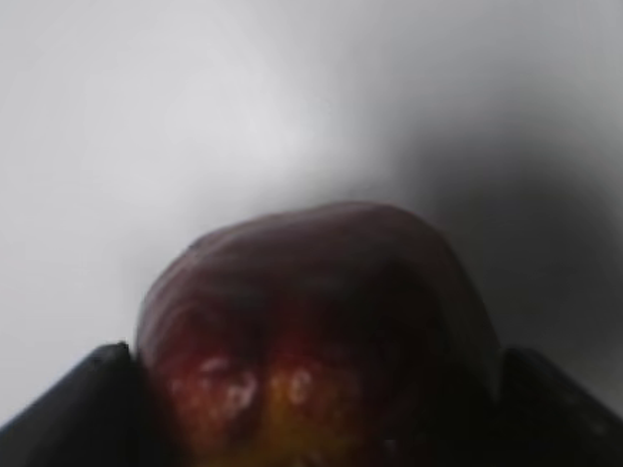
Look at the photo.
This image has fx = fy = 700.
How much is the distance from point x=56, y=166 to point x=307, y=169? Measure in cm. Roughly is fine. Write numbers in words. Six centimetres
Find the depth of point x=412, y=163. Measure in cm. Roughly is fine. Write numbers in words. Sixteen centimetres
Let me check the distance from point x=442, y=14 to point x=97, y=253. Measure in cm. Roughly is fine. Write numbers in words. Ten centimetres
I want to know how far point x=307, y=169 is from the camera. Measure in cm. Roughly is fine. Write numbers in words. Sixteen centimetres
